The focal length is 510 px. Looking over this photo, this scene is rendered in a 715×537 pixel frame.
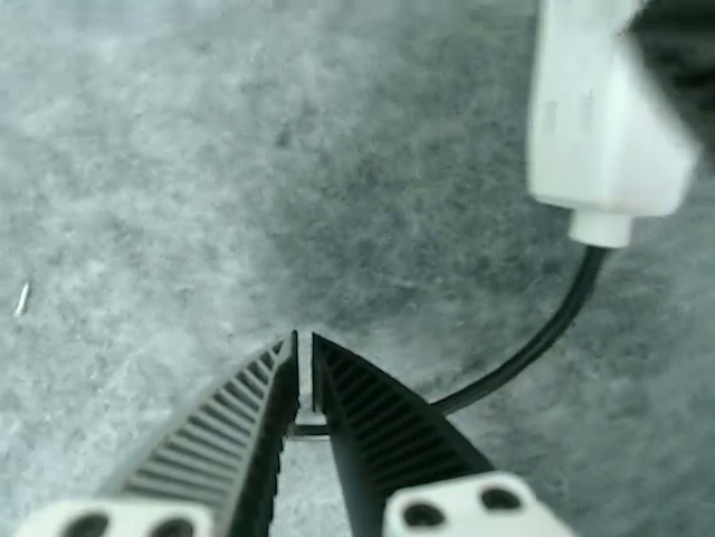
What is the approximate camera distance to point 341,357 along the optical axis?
11.1cm

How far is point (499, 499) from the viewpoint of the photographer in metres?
0.07

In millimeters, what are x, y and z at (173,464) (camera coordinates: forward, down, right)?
(83, 32, -28)

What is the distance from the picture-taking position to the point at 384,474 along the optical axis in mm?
83

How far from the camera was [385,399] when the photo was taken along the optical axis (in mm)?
99

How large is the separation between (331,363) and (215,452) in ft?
0.11

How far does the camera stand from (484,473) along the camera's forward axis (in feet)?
0.27

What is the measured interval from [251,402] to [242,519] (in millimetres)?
23

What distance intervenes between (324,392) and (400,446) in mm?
24

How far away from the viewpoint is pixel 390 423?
9.3cm

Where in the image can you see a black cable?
[525, 354]

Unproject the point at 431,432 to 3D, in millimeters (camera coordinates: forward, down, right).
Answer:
(91, 30, 15)

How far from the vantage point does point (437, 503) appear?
0.07 m

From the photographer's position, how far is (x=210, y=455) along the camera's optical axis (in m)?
0.09

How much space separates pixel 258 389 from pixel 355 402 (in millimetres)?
19
